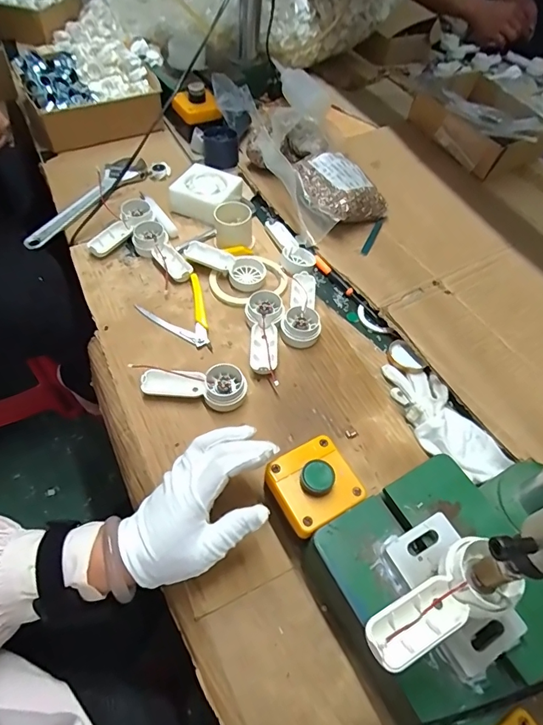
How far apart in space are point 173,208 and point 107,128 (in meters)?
0.227

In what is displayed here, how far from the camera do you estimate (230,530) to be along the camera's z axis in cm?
34.7

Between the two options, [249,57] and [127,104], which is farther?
[249,57]

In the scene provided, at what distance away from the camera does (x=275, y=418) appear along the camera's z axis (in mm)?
480

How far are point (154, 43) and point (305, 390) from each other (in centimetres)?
75.1

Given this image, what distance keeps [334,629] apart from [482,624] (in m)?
0.117

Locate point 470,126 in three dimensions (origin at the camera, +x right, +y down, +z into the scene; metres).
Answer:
(0.356, -0.422, 0.778)

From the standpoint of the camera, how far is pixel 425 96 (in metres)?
0.786

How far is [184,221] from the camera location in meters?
0.660

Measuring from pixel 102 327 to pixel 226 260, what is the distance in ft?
0.599

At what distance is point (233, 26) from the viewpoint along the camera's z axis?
83.0 centimetres

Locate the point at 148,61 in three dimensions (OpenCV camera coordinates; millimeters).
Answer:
(-217, -533, 771)

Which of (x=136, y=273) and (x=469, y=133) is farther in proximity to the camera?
(x=469, y=133)

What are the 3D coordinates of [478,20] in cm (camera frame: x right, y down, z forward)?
(55.6, -92.1, 117.2)

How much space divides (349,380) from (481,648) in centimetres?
27.7

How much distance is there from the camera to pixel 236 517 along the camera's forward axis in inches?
13.81

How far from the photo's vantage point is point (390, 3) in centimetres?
91.3

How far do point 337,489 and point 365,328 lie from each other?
0.251m

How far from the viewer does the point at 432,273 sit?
61.5cm

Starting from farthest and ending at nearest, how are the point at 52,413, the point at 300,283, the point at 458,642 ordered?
the point at 52,413, the point at 300,283, the point at 458,642

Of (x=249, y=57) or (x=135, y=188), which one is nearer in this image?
(x=135, y=188)

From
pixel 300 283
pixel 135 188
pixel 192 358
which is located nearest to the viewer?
pixel 192 358

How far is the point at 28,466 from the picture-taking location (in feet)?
3.763
